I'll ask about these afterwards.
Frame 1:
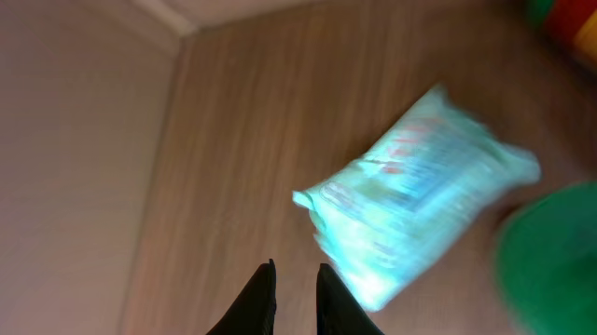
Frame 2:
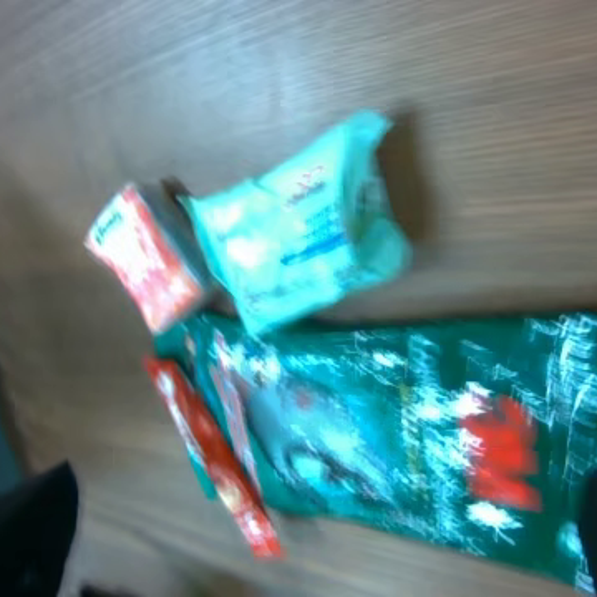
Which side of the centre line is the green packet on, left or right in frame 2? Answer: right
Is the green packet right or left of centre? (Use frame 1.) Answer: right
